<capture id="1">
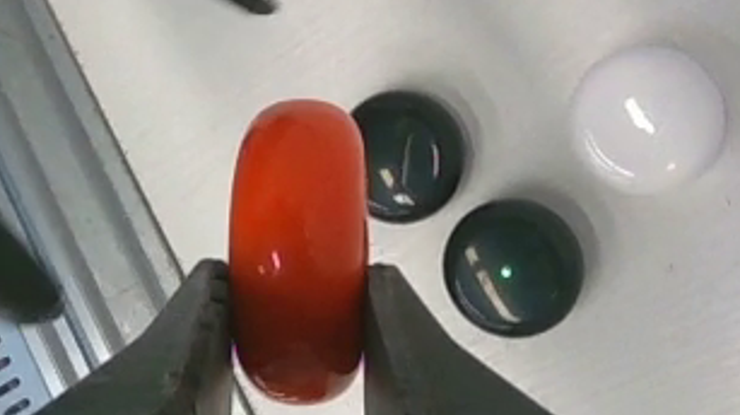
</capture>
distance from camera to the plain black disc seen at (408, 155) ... 33.6 cm
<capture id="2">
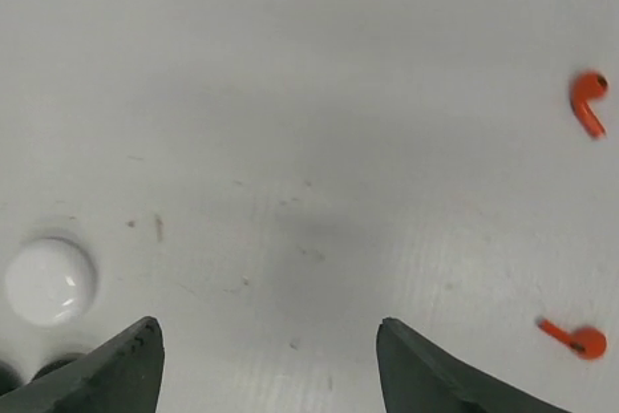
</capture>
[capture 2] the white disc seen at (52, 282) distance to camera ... 27.8 cm
